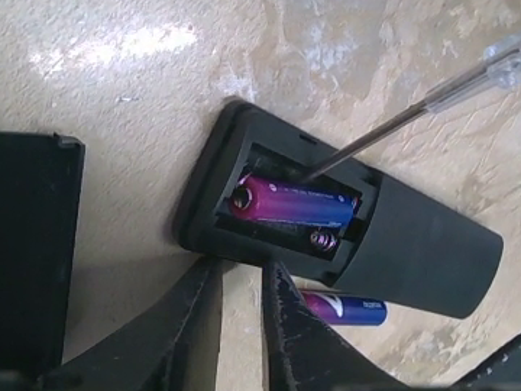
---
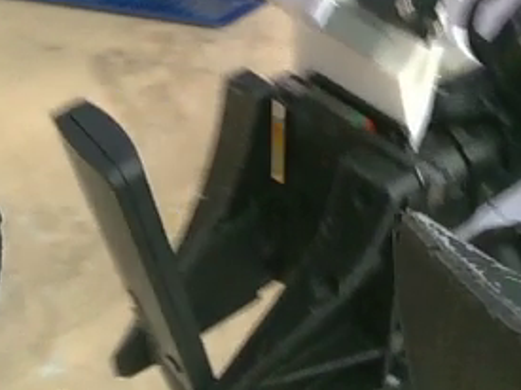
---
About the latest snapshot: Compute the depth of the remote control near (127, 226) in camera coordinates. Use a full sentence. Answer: The remote control near (127, 226) sits 18.7 cm from the camera.
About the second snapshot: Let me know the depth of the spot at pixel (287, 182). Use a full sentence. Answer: The spot at pixel (287, 182) appears at a camera distance of 28.2 cm.
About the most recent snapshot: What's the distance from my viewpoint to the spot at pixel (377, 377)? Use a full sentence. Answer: The spot at pixel (377, 377) lies at roughly 27.2 cm from the camera.
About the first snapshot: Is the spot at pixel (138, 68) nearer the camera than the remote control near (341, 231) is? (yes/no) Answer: yes
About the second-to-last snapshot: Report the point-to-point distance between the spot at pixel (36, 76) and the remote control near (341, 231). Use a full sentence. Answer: The distance of the spot at pixel (36, 76) from the remote control near (341, 231) is about 9.4 cm.
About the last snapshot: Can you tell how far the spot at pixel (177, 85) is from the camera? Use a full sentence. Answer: The spot at pixel (177, 85) sits 60.2 cm from the camera.
